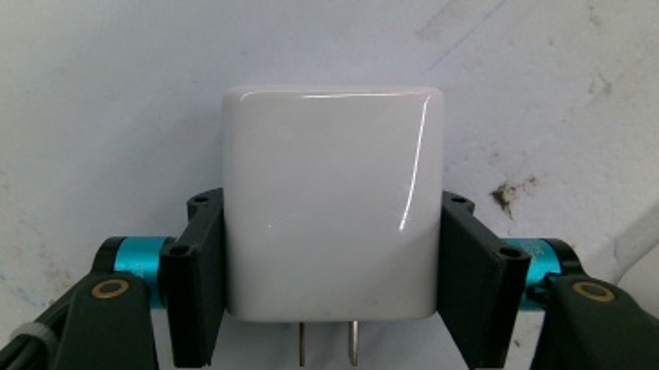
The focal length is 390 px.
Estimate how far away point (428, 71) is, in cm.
10.4
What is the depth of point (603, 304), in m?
0.064
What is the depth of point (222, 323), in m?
0.109
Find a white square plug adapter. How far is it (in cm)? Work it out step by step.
Location: (334, 147)
Edges: (333, 87), (333, 320)
Size in pixels = 320 − 87 = 233 px
Actual size ≈ 4.7 cm
Depth = focal length × actual size / size in pixels = 390 × 4.7 / 233 = 7.9 cm
